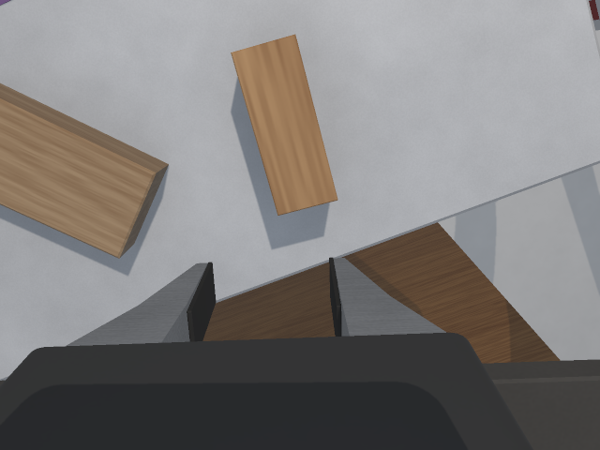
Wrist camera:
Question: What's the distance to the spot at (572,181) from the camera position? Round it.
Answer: 1.22 m

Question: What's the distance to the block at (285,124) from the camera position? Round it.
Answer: 0.23 m

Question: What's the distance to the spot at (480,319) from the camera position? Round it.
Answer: 0.70 m

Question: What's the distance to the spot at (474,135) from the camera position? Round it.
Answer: 0.27 m

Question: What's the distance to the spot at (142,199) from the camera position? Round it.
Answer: 0.25 m

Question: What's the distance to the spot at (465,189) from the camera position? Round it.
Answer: 0.28 m

